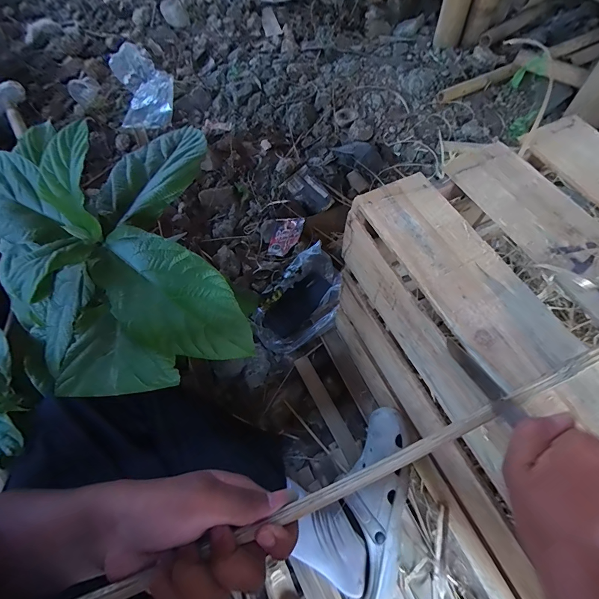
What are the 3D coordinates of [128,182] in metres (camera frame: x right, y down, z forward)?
(-0.236, -0.162, 0.464)

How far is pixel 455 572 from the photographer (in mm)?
526

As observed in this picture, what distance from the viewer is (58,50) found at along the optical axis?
1131 mm

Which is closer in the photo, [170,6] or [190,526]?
[190,526]

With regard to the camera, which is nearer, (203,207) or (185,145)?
(185,145)

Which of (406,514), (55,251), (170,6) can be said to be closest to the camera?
(55,251)

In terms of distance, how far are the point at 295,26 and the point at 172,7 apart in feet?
1.44

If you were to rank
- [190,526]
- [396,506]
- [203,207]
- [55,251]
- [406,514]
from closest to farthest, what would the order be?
[190,526], [55,251], [396,506], [406,514], [203,207]

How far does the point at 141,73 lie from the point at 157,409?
3.485 feet

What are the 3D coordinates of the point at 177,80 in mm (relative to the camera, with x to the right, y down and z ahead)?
(-383, -690, 1057)

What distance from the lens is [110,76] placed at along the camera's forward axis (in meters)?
1.10

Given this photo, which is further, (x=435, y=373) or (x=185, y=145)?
(x=185, y=145)

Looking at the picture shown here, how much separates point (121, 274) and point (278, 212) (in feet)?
1.73

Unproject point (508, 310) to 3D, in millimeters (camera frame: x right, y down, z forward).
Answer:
(202, 11, 324)

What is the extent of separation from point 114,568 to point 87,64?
1.42 meters

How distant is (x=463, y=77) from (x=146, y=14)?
1.09 metres

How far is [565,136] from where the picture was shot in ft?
1.40

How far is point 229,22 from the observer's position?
3.821 feet

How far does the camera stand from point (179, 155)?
1.580 ft

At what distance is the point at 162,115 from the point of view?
0.99 m

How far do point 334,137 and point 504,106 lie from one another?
1.641ft

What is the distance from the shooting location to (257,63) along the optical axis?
1.08 meters

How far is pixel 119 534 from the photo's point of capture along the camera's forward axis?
0.734 ft
